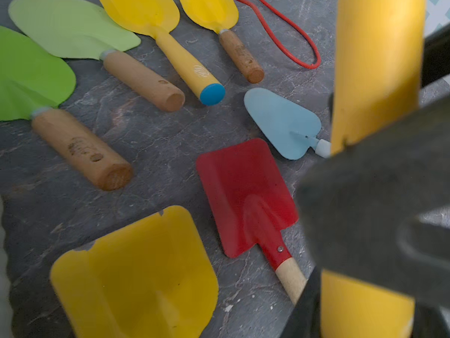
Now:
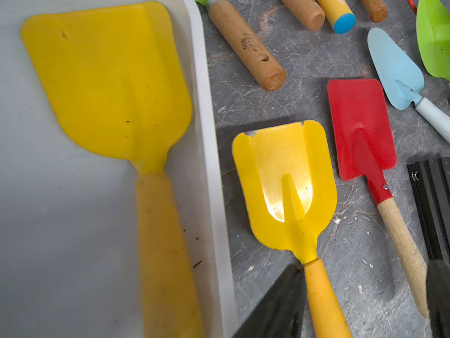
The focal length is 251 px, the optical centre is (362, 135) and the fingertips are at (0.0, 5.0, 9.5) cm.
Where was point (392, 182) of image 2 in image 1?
[297, 238]
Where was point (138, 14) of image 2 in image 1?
out of view
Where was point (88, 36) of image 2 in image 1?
out of view
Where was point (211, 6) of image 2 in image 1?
[33, 120]
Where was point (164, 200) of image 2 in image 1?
out of view
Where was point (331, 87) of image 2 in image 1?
[200, 162]
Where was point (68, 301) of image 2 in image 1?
out of view
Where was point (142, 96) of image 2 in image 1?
out of view
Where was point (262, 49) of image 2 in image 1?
[95, 149]
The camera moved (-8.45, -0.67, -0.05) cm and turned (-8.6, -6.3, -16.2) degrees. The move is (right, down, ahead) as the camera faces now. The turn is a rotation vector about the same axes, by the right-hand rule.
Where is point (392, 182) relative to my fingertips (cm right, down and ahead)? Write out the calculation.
In image 1: (297, 238)
Lens distortion: small
Corrected for the turn = (297, 238) rotated by (8.6, 6.3, 16.2) degrees = (308, 178)
Disparity in x = 308 − 392 = -84 px
Pixels from centre = 308 − 362 = -54 px
Depth = (focal length × move right − pixels from centre × move ahead) / disparity = (251 × (-8.45) − (-54) × (-0.05)) / (-84) = (-2120.95 − 2.7) / (-84) = -2123.65 / (-84) = 25.3 cm
Right of the camera ≈ 3.0 cm
Down from the camera ≈ 4.3 cm
Offset = (right, down, depth) − fingertips = (3.0, 4.3, 25.3) − (0.0, 5.0, 9.5) = (3.0, -0.7, 15.8) cm
Between the fingers? no
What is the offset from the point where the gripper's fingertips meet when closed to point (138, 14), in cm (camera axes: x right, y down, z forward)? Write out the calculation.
In image 1: out of view, so can't triangulate
Estimated depth ≈ 16.0 cm
Right of the camera ≈ -14.3 cm
Down from the camera ≈ -7.2 cm
Offset = (right, down, depth) − fingertips = (-14.3, -7.2, 16.0) − (0.0, 5.0, 9.5) = (-14.3, -12.2, 6.5) cm
Between the fingers? no
